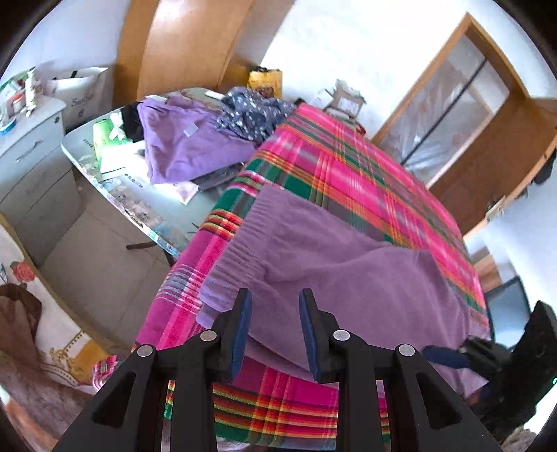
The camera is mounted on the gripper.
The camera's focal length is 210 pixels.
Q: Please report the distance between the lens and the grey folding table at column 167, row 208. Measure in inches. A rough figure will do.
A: 12 inches or so.
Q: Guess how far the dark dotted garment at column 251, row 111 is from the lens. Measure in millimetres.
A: The camera is 382 millimetres from the dark dotted garment at column 251, row 111.
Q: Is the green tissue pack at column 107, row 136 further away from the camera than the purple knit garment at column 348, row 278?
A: Yes.
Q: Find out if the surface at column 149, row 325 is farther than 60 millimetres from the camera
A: Yes.
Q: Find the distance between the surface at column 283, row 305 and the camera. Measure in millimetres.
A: Its depth is about 145 millimetres.
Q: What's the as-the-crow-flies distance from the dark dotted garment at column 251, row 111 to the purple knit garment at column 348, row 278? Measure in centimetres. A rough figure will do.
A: roughly 37 centimetres
